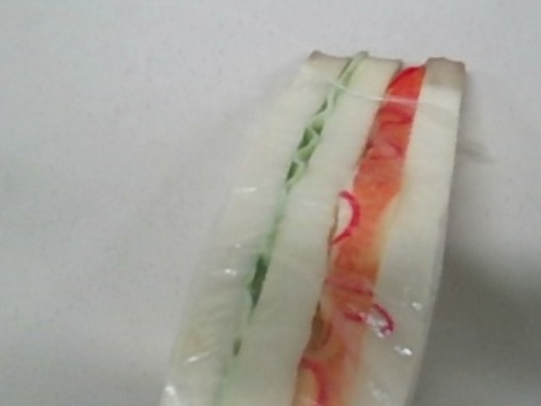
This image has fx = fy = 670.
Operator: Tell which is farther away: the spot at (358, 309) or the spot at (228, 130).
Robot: The spot at (228, 130).
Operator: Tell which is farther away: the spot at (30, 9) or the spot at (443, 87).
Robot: The spot at (30, 9).
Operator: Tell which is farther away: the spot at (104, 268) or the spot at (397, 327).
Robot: The spot at (104, 268).
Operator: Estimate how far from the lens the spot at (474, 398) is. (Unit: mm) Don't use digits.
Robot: Two hundred three millimetres.
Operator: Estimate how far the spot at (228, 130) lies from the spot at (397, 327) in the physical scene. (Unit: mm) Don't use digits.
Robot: One hundred one millimetres.
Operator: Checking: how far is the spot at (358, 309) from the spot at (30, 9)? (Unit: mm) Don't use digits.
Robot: One hundred fifty millimetres.
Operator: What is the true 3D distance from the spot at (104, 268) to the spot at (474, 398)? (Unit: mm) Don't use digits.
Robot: One hundred twenty-six millimetres.
